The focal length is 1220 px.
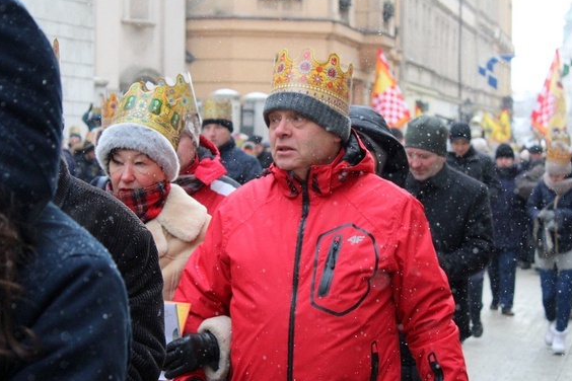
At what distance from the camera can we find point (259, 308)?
374 centimetres

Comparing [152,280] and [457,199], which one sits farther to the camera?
[457,199]

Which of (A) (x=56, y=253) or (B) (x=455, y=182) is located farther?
(B) (x=455, y=182)

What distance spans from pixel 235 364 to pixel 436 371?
635 mm

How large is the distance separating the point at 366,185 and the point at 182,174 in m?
1.55

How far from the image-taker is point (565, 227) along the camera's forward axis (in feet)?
37.3

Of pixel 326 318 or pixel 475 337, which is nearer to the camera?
pixel 326 318

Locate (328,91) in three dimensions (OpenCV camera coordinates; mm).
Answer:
(144, -338, 4176)

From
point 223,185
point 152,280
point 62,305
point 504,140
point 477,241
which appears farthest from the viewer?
point 504,140

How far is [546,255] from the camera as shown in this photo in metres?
11.3

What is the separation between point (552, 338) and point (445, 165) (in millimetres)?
4789

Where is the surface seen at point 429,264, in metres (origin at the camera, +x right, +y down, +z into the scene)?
(0.45, 0.23, 3.85)

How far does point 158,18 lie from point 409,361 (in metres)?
24.8

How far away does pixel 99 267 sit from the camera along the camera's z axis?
1776 mm

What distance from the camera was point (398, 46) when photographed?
42760 mm

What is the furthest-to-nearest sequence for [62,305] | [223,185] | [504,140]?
[504,140] > [223,185] > [62,305]

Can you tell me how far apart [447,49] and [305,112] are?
5371 centimetres

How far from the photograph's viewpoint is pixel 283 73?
4263mm

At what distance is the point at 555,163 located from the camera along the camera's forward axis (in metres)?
11.6

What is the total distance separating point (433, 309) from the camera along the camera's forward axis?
3.87 meters

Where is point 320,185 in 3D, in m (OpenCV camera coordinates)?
(0.11, -0.01, 3.87)

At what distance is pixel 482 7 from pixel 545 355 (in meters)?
60.7

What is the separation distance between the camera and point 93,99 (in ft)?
71.5
